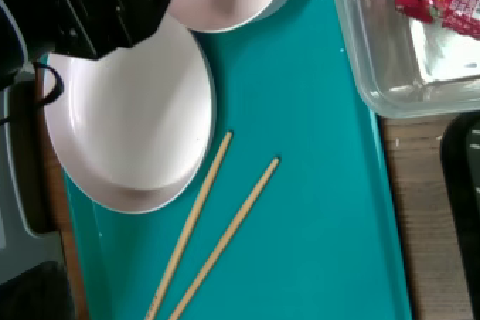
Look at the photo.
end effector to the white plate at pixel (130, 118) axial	0.30 metres
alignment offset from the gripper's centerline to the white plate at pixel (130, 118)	0.14 metres left, 0.10 metres down
